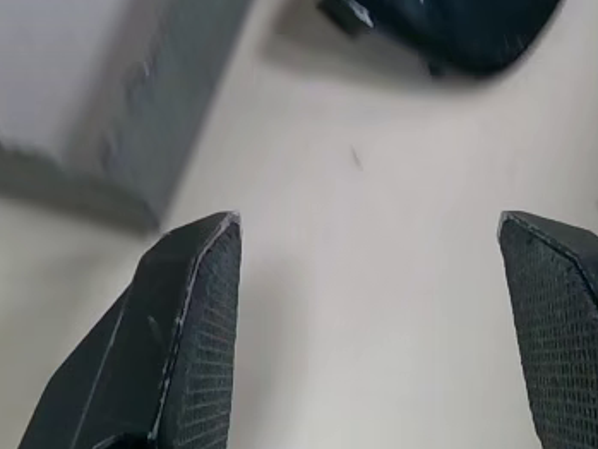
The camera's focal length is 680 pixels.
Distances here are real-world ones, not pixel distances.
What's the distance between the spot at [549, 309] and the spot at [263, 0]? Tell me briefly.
About 0.123 m apart.
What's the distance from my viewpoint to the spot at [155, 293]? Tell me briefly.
The camera is 0.075 m from the spot at [155, 293].
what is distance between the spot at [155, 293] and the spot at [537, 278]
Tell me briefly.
That's roughly 0.050 m.
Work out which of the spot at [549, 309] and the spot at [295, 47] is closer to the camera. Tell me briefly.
Pretty sure it's the spot at [549, 309].
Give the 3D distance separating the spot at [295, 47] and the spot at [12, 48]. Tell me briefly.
~0.073 m
